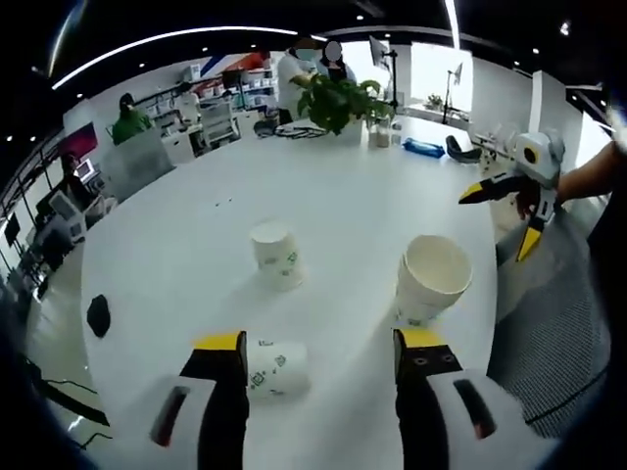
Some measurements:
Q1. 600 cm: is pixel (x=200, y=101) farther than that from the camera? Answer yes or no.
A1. no

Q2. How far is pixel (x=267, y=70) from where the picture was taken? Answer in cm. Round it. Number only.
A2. 448

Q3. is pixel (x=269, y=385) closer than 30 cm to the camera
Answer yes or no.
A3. yes

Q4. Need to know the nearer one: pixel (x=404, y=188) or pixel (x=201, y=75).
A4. pixel (x=404, y=188)

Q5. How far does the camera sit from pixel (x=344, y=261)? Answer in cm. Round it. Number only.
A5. 32

